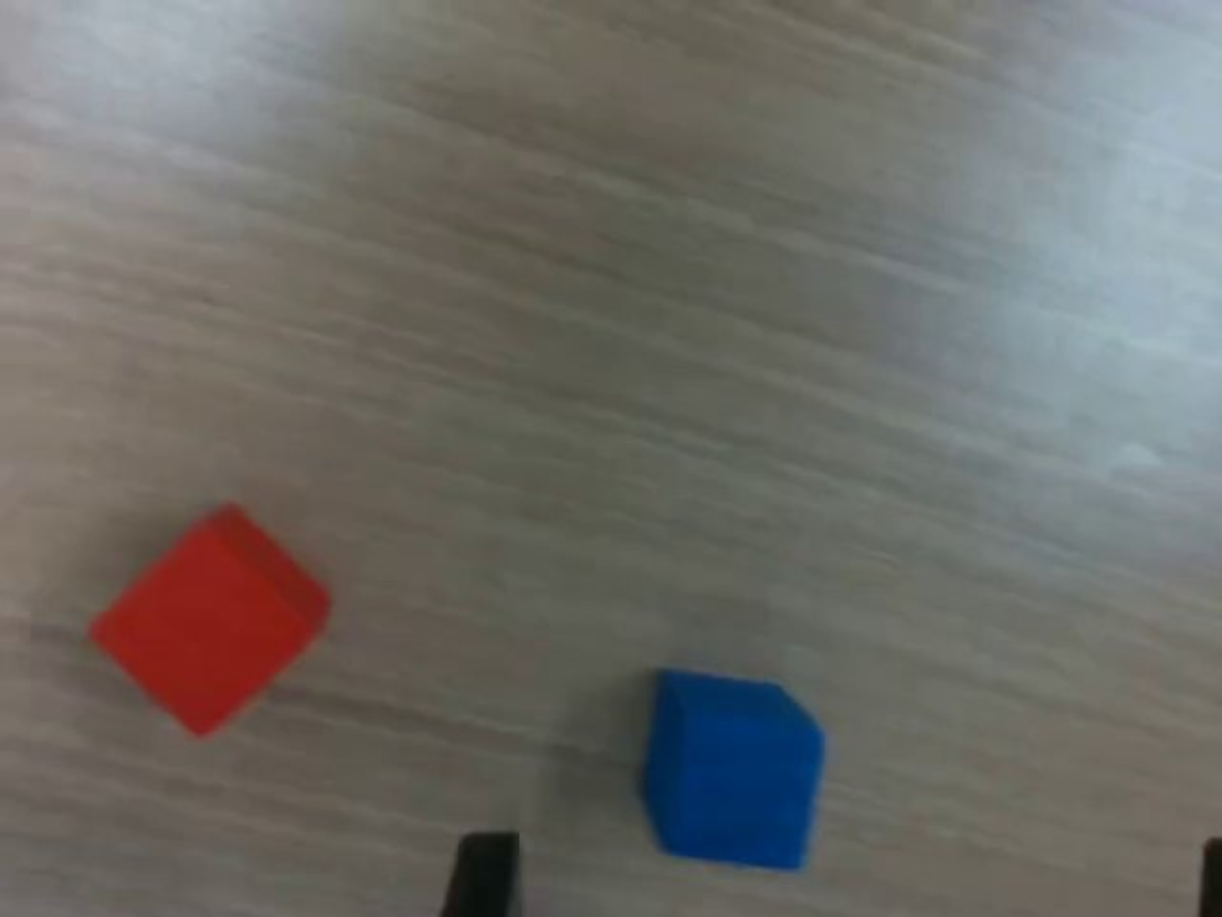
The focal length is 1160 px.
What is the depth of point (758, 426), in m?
0.221
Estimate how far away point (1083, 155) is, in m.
0.223
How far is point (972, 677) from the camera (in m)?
0.232
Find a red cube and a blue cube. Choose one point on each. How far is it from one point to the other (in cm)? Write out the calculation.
Red cube: pixel (226, 610), depth: about 18.6 cm
Blue cube: pixel (736, 749), depth: about 20.1 cm
Offset across the image: about 8.6 cm
Depth offset = 20.1 - 18.6 = 1.5 cm
Distance = sqrt(offset across the image^2 + depth offset^2) = sqrt(8.6^2 + 1.5^2) = 8.7 cm
